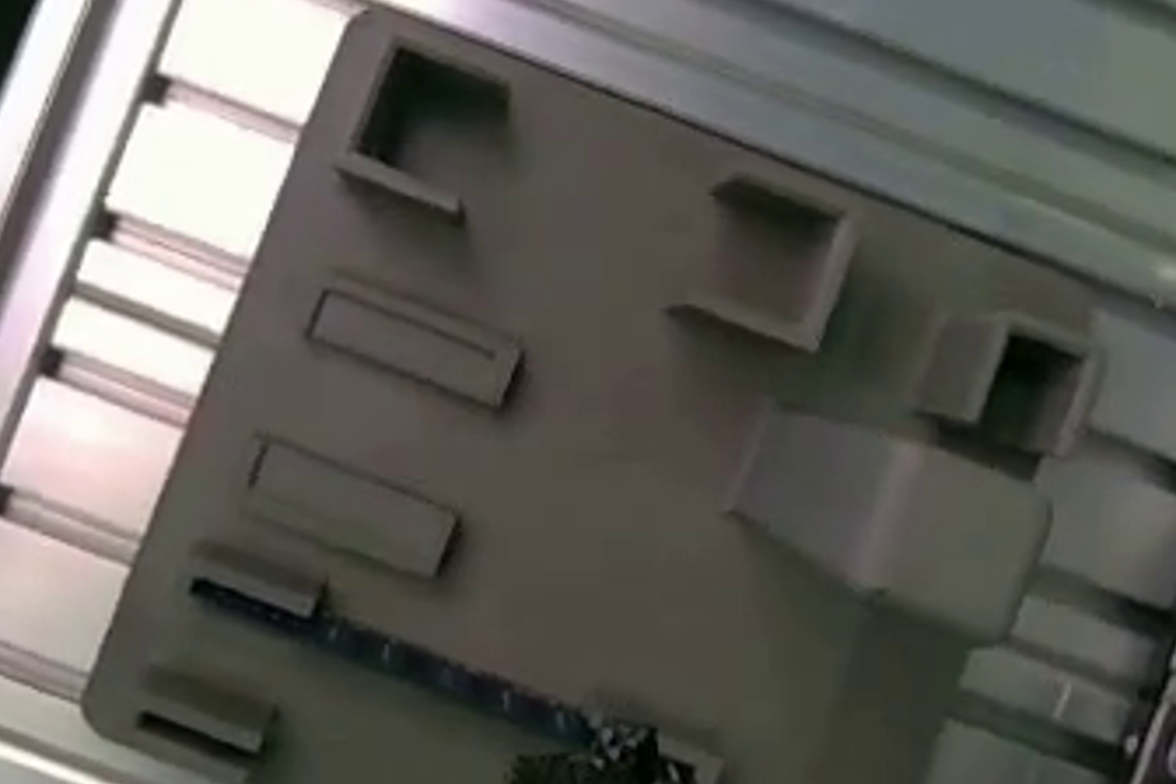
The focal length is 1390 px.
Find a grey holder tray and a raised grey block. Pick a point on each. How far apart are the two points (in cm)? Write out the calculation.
Grey holder tray: at (561, 362), depth ~ 37.2 cm
Raised grey block: at (894, 526), depth ~ 23.5 cm
Difference in the image plane ~ 5.2 cm
Depth difference = 37.2 - 23.5 = 13.7 cm
Distance = sqrt(difference in the image plane**2 + depth difference**2) = sqrt(5.2**2 + 13.7**2) = 14.7 cm
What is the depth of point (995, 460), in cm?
37.5
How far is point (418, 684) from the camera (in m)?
0.365
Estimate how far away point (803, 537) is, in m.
0.283
